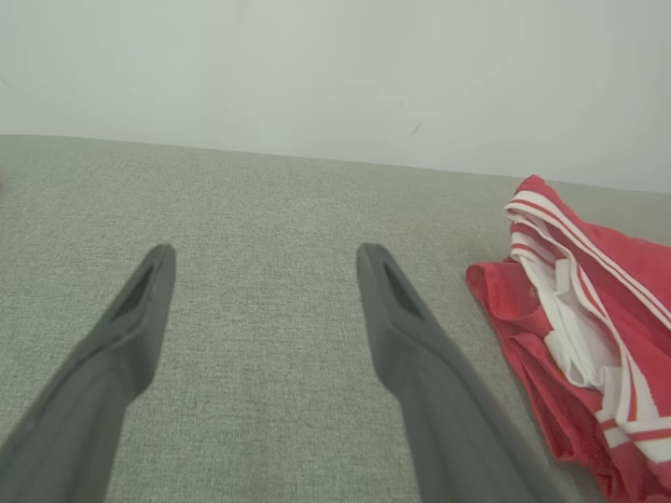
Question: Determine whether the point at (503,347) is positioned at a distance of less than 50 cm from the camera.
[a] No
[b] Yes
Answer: b

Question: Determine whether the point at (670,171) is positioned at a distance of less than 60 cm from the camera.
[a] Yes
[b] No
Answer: b

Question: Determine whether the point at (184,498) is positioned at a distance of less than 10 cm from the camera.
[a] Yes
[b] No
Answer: b

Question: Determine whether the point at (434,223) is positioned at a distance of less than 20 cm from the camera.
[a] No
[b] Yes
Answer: a

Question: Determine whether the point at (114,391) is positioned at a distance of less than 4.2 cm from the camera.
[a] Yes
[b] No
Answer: b

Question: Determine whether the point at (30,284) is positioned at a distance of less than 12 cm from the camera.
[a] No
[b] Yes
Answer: a

